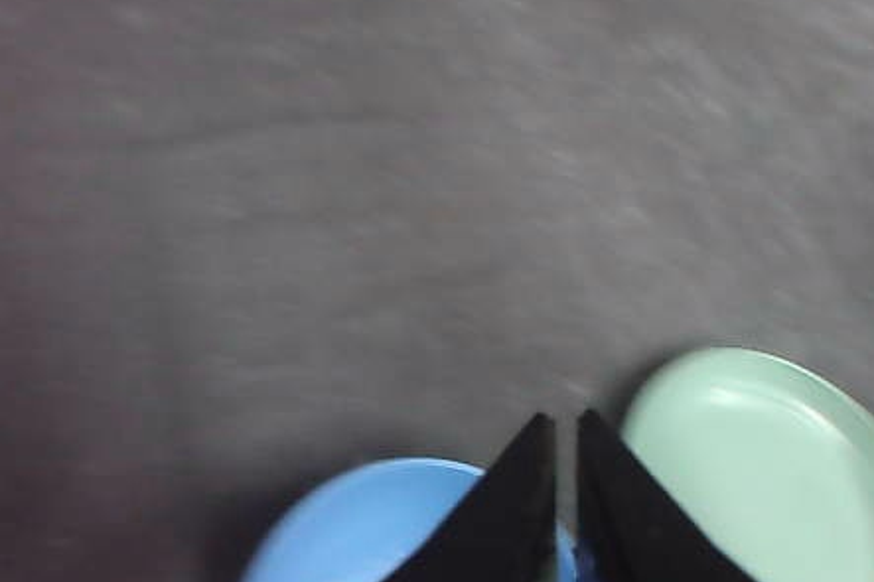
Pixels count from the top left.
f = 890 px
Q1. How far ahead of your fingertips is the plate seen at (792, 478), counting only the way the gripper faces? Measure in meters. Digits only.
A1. 0.317

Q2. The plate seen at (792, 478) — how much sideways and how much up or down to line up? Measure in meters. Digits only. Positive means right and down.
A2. [0.125, 0.240]

